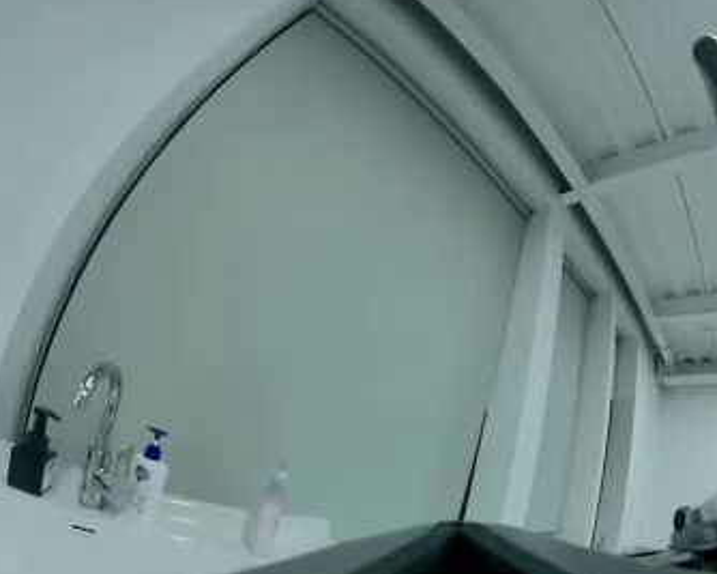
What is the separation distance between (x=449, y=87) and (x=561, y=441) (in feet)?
7.03

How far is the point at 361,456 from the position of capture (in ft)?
3.34

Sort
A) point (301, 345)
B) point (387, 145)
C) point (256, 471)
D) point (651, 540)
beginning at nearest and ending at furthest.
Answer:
point (256, 471), point (301, 345), point (387, 145), point (651, 540)

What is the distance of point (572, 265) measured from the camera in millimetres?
2054

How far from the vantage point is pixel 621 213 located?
1.81 metres

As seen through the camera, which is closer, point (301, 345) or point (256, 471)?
point (256, 471)

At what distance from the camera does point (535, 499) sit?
1.39 metres

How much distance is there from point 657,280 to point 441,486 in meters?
2.61

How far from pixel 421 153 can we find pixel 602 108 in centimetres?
103.9

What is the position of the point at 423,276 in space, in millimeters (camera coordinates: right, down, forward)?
(263, -49, 1336)

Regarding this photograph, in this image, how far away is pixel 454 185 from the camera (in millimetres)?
1553

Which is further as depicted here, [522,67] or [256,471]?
[522,67]

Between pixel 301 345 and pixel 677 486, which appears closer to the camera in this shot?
pixel 301 345

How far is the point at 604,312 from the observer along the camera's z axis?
6.652 ft

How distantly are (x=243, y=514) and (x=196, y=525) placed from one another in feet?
0.36

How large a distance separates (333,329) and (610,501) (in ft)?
8.98

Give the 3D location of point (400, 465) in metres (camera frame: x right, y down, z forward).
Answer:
(0.127, 0.653, 1.079)

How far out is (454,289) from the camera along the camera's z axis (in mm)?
1409

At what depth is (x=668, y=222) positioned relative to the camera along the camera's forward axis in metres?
1.63

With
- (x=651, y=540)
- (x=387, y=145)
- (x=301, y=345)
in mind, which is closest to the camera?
(x=301, y=345)

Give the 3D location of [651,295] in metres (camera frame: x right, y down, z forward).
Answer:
(2.655, -0.070, 2.237)

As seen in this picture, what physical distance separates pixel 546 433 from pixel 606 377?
70.0 cm

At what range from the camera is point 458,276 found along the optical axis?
1.44m
